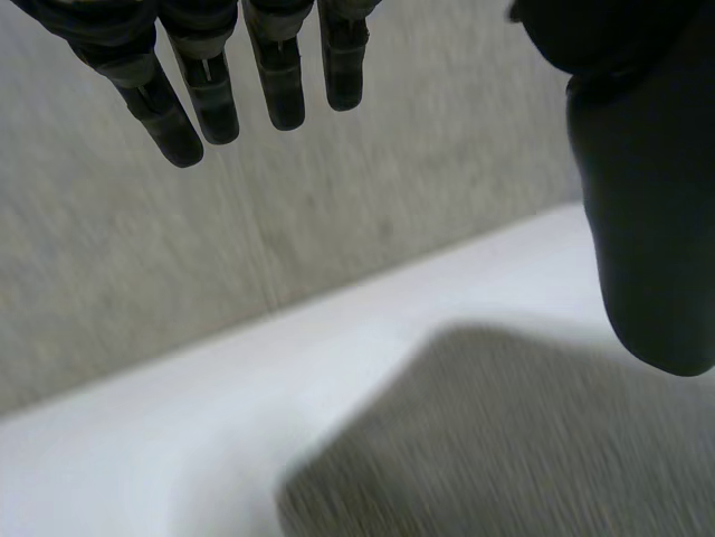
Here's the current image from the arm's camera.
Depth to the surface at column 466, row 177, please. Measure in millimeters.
788 millimeters
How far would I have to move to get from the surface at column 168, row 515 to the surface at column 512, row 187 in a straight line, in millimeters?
761 millimeters
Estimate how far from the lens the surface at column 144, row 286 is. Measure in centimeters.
58.3 centimeters
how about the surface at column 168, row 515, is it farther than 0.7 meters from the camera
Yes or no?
no
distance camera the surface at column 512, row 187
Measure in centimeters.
83.9 centimeters
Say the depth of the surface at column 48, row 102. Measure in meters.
0.511 meters
